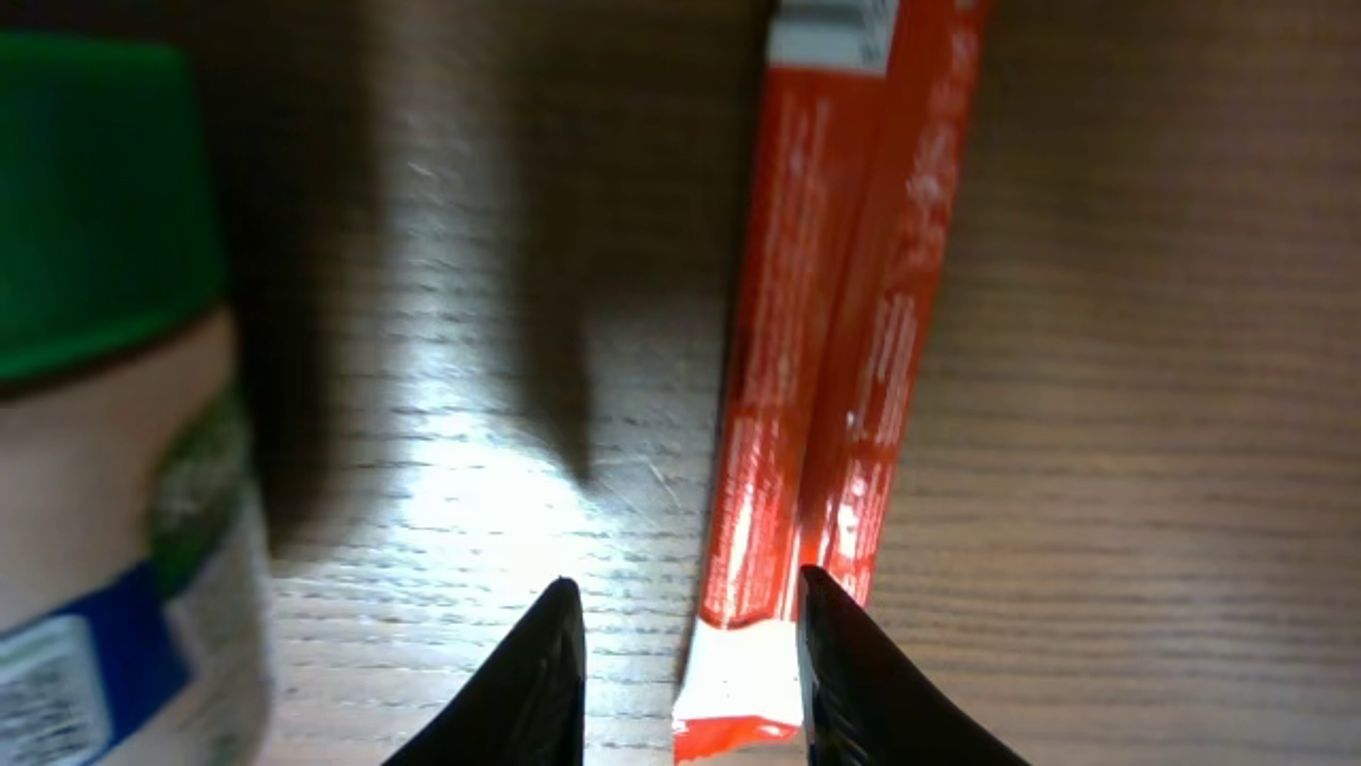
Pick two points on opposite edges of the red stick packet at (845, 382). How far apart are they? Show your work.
Physical size ≈ 2.7 cm
Edge pixels: (730, 366), (909, 392)
Size in the image = sqrt((909 - 730)^2 + (392 - 366)^2) = 181 px
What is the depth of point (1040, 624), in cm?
13.2
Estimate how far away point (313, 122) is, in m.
0.087
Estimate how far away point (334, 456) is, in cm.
10.5
